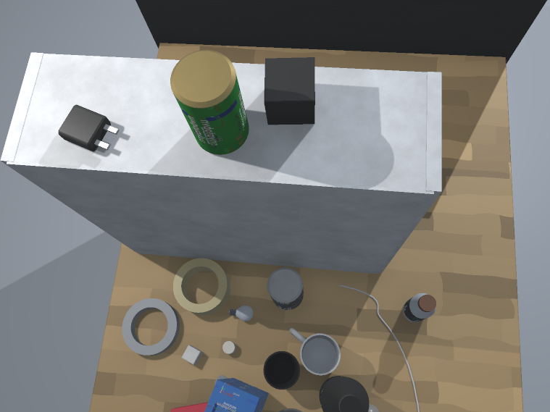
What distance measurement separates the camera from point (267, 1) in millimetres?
1083

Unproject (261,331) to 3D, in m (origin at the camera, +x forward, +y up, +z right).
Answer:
(1.031, -0.256, -0.026)

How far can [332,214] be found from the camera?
2.258 ft

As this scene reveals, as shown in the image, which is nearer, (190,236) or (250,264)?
(190,236)

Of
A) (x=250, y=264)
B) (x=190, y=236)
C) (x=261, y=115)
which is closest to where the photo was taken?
(x=261, y=115)

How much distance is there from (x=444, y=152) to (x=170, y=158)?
2.363 feet

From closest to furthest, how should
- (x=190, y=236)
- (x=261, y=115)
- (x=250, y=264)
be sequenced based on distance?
(x=261, y=115), (x=190, y=236), (x=250, y=264)

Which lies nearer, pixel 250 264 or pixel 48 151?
pixel 48 151

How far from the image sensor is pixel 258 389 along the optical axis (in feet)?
3.15

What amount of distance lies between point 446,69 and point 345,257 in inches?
21.96

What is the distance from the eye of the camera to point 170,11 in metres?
1.14

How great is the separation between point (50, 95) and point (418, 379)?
81.2 cm

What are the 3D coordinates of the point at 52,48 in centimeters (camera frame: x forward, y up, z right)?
(235.2, 72.9, -103.1)

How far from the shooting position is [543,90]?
212.3cm

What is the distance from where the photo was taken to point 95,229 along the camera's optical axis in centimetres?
206.4

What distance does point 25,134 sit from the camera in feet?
2.08

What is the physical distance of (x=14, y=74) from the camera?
2321 mm

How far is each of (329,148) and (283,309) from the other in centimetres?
51.8

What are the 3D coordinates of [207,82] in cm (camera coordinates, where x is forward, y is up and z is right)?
(49.8, 12.1, -6.6)

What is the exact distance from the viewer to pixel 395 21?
1.10m

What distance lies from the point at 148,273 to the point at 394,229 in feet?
1.89

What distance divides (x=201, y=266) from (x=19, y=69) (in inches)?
71.27
